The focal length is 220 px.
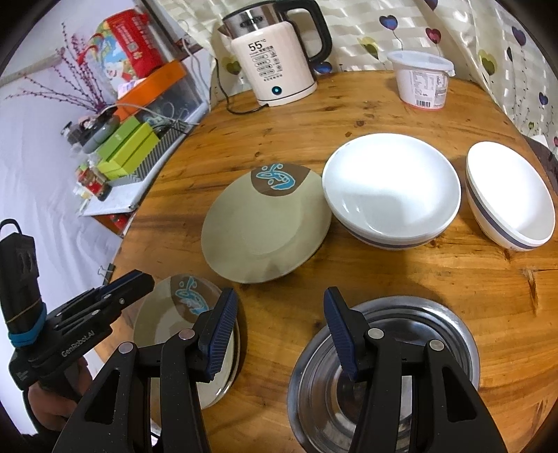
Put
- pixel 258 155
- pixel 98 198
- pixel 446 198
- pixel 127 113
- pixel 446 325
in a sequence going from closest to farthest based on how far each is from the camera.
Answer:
1. pixel 446 325
2. pixel 446 198
3. pixel 258 155
4. pixel 127 113
5. pixel 98 198

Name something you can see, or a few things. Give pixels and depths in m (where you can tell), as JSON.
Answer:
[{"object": "white electric kettle", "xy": [276, 59], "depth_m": 0.305}, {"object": "white lidded tub", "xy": [422, 77]}, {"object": "blue band", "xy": [27, 329]}, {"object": "steel bowl", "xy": [436, 331], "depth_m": 0.104}]

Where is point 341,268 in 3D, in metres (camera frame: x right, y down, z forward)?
(0.056, 0.028, 0.184)

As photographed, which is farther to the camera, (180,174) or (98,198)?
(98,198)

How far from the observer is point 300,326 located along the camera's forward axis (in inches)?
6.74

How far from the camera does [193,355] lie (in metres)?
0.068

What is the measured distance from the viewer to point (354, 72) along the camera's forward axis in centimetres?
39.7

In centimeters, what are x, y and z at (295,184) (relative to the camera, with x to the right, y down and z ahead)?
(1.9, -5.8, 23.4)

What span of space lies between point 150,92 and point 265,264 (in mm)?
638

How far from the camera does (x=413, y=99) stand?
24.8cm

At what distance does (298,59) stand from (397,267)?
415 mm

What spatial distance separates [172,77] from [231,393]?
2.603 feet

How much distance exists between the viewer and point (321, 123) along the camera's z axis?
30.8cm

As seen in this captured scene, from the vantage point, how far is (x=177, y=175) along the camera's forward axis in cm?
38.7

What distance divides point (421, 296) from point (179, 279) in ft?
0.779

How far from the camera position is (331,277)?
0.183m

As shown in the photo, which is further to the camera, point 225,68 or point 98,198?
point 98,198

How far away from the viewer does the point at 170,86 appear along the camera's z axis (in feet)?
1.622
